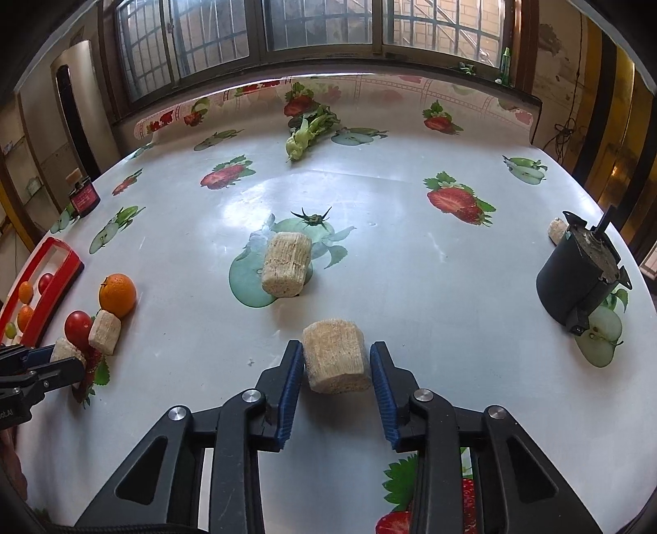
Measured from the camera, the surface at (384, 476) is 9.1 cm away.
Measured from the camera, the surface at (529, 157) is 29.1 cm away.
Measured from the camera, the surface at (473, 264) is 16.9 cm away.
Measured from the camera, the surface at (198, 335) is 14.1 cm away.
Measured from the camera, the surface at (404, 109) is 37.4 cm away.
